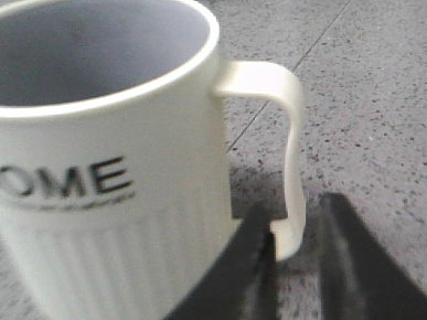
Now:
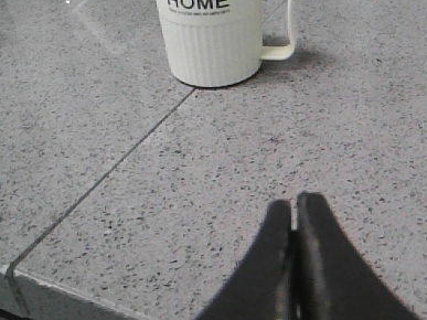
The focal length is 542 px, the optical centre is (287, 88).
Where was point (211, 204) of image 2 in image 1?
out of view
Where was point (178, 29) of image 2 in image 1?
[10, 231]
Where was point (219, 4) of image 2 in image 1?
[102, 186]
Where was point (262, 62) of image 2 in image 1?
hidden
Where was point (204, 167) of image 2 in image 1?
out of view
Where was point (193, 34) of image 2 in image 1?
[47, 248]
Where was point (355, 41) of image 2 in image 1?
[423, 184]
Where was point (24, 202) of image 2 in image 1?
out of view
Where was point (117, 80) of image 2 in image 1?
out of view
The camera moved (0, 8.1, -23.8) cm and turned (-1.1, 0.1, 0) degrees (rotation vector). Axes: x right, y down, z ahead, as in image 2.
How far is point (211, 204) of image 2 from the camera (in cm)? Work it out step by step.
Match in image 1: out of view, so can't triangulate
Estimated depth ≈ 31.6 cm
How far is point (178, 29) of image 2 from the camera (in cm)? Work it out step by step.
Match in image 1: (10, 231)
Lens distortion: small
Corrected for the turn = (10, 231) rotated by (1.1, -0.1, 0) degrees = (10, 220)
Parallax in y = 220 - 29 = 191 px
Pixels from centre = 220 - 88 = 132 px
Depth = (focal length × move down - pixels from centre × move ahead) / parallax = (542 × 8.1 - 132 × (-23.8)) / 191 = (4390.2 - (-3141.6)) / 191 = 7531.8 / 191 = 39.4 cm
